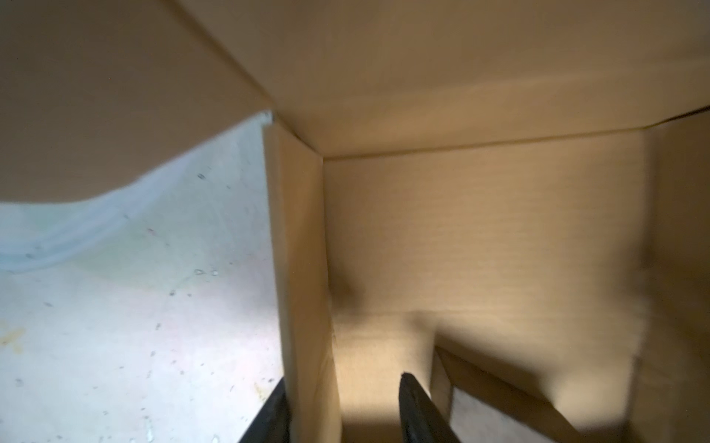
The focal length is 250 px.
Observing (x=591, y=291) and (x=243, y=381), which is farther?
(x=243, y=381)

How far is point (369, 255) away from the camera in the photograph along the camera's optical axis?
0.399 feet

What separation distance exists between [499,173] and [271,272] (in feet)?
0.385

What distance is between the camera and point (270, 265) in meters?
0.131

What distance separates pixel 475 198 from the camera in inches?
4.41

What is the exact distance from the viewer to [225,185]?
12.9 centimetres

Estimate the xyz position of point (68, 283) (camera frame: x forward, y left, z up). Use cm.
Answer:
(15.1, 16.9, -2.3)

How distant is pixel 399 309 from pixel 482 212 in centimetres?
5.7

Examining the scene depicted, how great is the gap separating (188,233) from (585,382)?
0.210m

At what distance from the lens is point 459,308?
0.392ft

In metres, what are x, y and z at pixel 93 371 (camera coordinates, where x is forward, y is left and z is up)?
(0.158, 0.161, -0.077)

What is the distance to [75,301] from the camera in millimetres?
152

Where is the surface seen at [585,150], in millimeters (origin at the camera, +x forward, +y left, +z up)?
(104, -101, 36)

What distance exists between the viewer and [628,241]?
0.352 feet

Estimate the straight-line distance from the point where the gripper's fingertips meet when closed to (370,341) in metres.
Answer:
0.036

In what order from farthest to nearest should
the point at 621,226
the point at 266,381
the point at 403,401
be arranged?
the point at 266,381 > the point at 621,226 > the point at 403,401

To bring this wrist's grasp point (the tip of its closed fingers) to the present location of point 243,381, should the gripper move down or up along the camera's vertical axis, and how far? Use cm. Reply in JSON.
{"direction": "down", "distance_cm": 2.4}

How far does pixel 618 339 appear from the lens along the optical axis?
11.3 centimetres

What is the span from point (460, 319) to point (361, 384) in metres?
0.060

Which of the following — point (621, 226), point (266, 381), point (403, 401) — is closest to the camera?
point (403, 401)

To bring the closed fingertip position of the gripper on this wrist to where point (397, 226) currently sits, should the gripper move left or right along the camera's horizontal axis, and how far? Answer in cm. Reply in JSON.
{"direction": "right", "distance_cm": 2.5}

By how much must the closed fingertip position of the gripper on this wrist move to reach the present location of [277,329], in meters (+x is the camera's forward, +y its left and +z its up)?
(0.042, 0.036, 0.006)

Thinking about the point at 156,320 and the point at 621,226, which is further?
the point at 156,320

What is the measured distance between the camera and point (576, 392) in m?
0.118

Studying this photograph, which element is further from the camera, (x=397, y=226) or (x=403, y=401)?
(x=397, y=226)

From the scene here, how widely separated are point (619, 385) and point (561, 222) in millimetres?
78
